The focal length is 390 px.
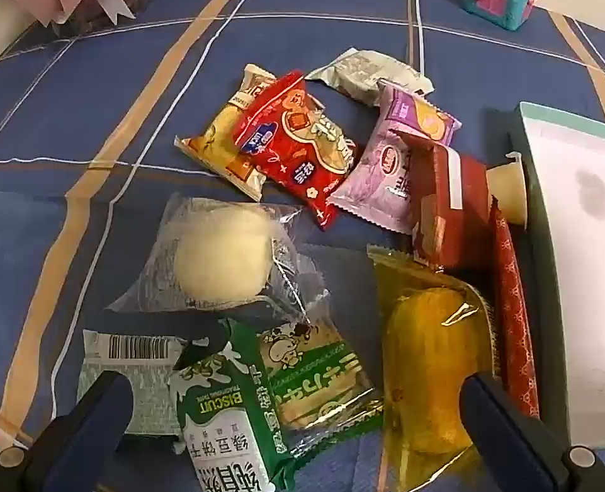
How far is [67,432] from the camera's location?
6.7 centimetres

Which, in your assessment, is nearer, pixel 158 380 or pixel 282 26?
pixel 158 380

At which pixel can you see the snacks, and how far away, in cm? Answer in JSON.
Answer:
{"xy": [295, 159], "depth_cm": 22.4}

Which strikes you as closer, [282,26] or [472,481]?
[472,481]

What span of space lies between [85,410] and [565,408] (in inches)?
7.59

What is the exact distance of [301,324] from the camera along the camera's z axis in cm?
18.1

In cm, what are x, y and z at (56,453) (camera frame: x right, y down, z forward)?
(-5.1, 4.3, 6.0)

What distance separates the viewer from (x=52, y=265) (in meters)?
0.23

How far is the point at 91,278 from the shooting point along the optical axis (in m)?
0.22

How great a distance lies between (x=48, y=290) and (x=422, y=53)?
0.36 m

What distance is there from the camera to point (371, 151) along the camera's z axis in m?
0.21

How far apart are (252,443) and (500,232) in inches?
5.98

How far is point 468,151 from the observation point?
0.828ft

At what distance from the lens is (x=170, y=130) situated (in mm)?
283

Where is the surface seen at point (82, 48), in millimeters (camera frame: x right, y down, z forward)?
(-276, -255, 387)

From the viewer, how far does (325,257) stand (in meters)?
0.22

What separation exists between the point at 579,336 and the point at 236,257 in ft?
0.66

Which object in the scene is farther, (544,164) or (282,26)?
(282,26)
